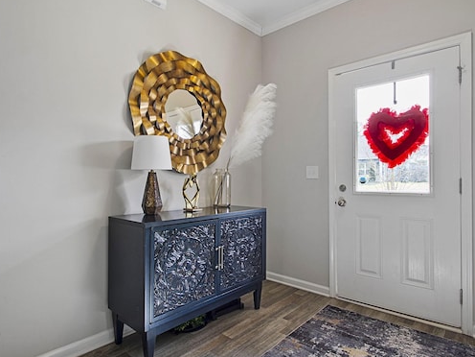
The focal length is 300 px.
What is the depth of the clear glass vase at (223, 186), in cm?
261.1
